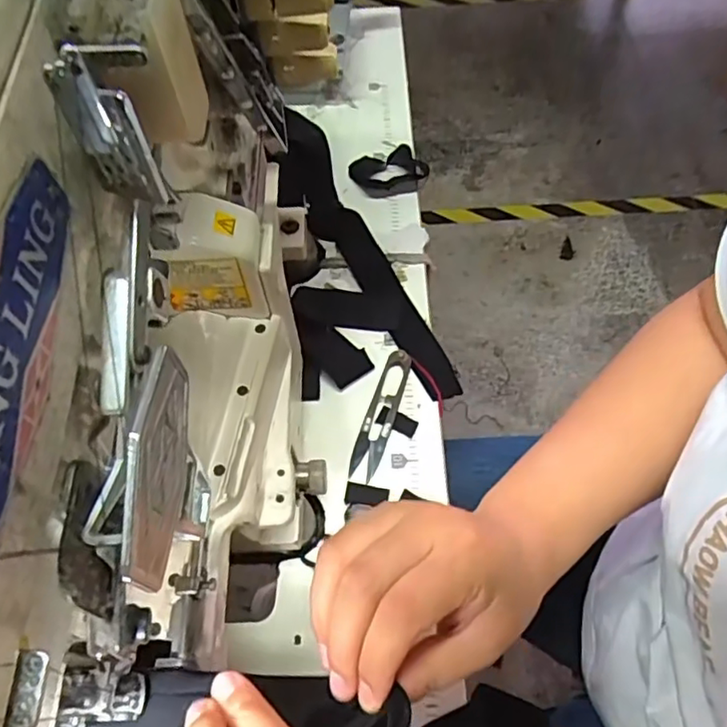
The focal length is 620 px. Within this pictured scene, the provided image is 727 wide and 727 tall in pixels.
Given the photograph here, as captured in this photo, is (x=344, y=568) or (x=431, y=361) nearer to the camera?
(x=344, y=568)

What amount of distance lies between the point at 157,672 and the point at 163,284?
0.17m

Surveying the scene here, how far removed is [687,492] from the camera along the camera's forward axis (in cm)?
31.7

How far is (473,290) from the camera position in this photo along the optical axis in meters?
1.64

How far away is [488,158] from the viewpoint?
6.868 feet

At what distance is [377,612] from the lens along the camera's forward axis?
252 mm

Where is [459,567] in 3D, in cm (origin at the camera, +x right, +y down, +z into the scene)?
(4.0, 8.5, 25.9)

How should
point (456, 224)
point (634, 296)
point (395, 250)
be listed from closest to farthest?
point (395, 250)
point (634, 296)
point (456, 224)

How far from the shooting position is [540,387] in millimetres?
1406

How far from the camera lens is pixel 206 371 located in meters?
0.33

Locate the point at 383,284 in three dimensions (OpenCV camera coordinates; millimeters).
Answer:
(16, -65, 515)

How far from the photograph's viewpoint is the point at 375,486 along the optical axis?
0.43 metres

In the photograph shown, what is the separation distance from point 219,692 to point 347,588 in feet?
0.23

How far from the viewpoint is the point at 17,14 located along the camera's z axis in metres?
0.15

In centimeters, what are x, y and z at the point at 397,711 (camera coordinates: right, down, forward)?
(1.4, 14.4, 25.7)

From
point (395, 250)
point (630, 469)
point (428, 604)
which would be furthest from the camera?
point (395, 250)

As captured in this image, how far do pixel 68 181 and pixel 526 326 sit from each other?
1447 millimetres

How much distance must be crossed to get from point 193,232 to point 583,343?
131.8cm

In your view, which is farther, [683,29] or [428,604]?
[683,29]

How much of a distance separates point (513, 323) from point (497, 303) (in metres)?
0.08

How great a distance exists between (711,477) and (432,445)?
18.6 centimetres

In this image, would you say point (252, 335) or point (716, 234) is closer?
point (252, 335)

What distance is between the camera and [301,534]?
404 mm
